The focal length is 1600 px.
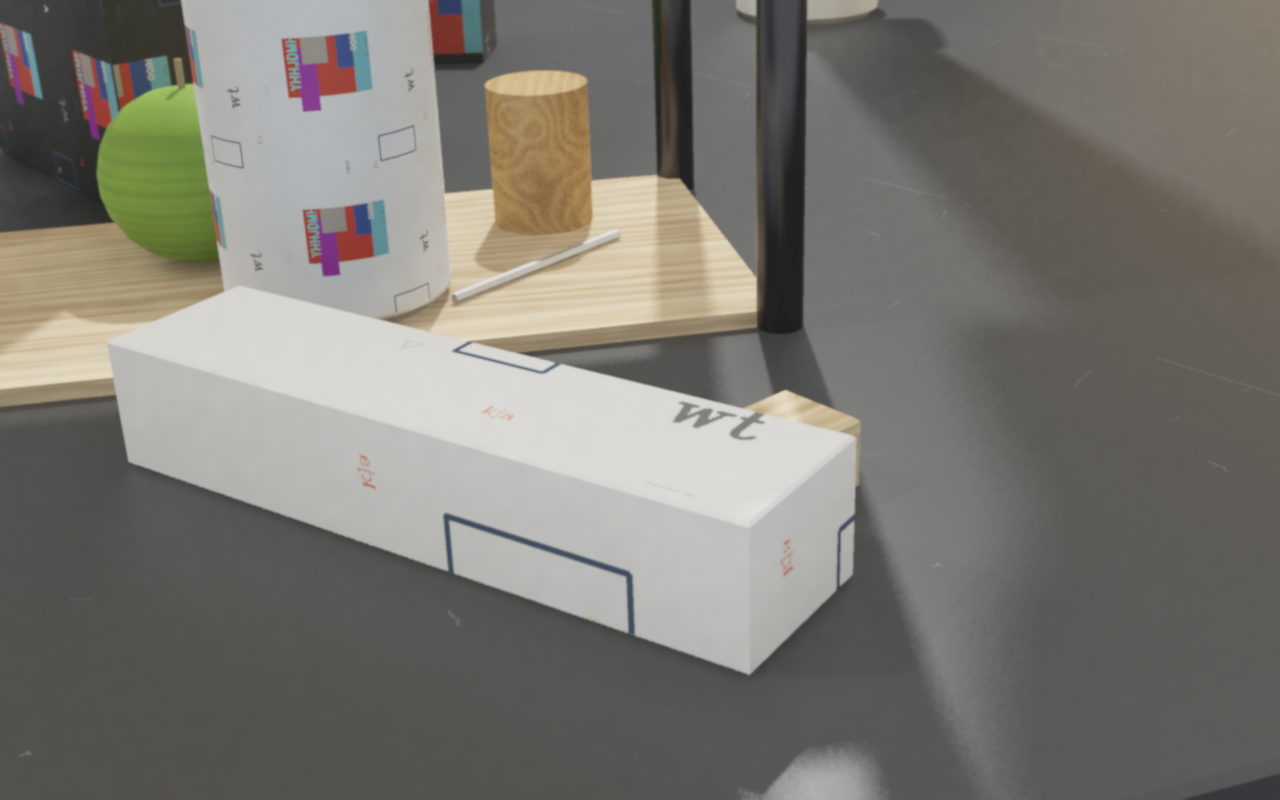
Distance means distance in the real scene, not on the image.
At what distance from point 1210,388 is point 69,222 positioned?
0.433 m

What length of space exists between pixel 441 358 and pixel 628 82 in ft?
1.459

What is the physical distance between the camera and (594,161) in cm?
69.1

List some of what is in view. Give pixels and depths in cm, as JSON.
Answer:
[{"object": "cylinder", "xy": [540, 152], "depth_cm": 57.3}]

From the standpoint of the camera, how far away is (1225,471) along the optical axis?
41.4 cm

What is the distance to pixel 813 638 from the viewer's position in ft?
1.148

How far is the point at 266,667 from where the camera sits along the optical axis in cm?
34.6

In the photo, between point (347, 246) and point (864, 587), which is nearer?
point (864, 587)

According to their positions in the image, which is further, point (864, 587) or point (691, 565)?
point (864, 587)

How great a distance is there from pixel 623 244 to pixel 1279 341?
0.221m

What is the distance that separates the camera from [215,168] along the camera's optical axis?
0.493 metres

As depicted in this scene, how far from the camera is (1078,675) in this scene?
1.096ft

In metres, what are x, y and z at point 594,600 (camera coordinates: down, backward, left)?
(0.044, -0.355, 0.010)

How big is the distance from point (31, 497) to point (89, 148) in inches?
10.43

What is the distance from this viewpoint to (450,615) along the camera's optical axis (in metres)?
0.363

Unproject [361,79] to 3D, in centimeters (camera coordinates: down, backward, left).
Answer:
(-9.5, -47.3, 8.2)

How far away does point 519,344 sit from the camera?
50.0cm

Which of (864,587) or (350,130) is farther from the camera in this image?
(350,130)
